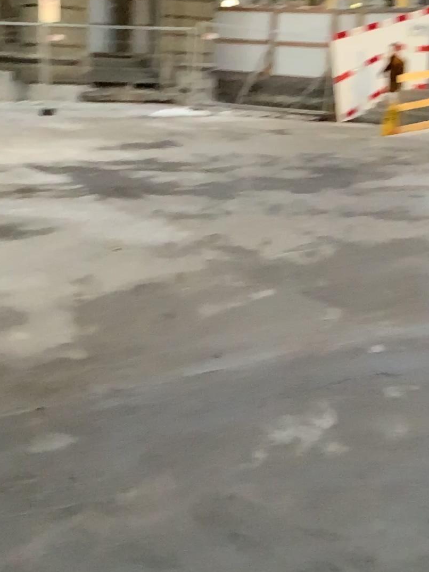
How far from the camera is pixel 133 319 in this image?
192 inches

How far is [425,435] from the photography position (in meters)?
3.44

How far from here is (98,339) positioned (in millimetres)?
4545

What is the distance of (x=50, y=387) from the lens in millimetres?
3891

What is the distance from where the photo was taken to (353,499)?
293 cm

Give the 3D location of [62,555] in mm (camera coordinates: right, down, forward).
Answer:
(-465, 823, 2577)

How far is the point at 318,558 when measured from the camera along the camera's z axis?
8.44ft

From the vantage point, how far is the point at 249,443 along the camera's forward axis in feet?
11.0

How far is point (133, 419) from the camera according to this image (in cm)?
356

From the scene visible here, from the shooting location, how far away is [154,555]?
259cm
